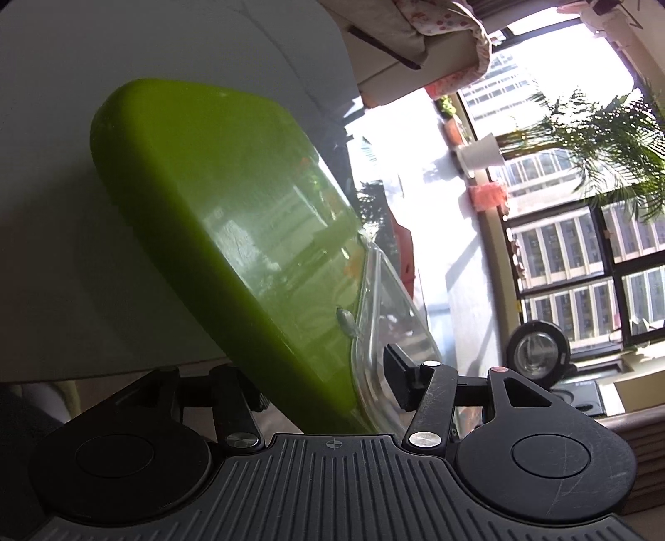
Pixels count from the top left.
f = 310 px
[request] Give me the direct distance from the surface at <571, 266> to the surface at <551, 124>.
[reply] About 116.7 centimetres
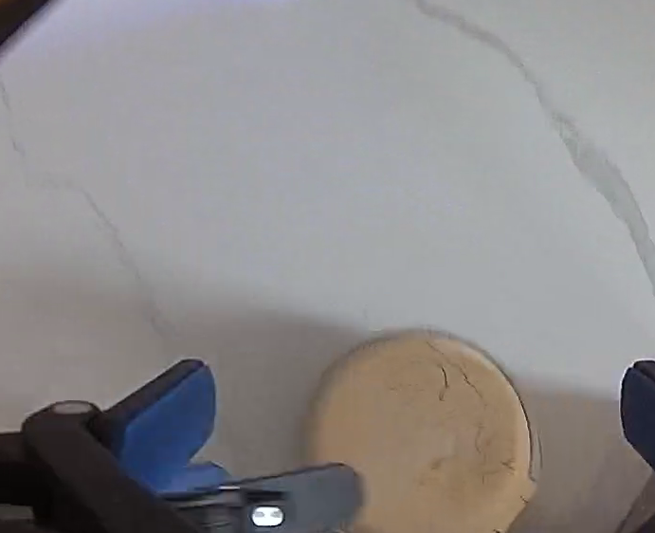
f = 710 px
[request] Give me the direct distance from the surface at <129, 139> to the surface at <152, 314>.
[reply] About 11.1 centimetres
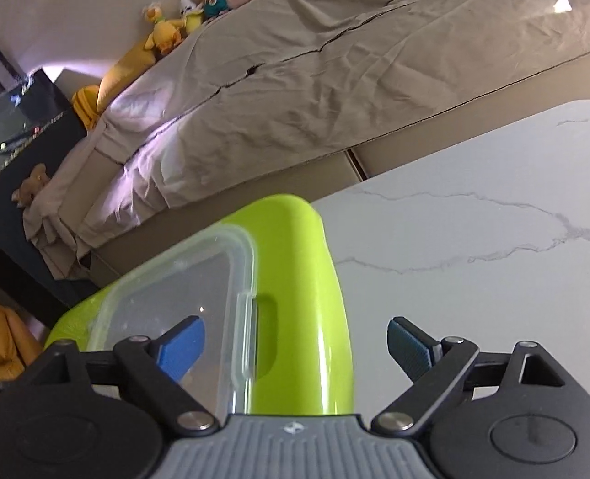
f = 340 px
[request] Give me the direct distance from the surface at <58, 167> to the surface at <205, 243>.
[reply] About 158.4 centimetres
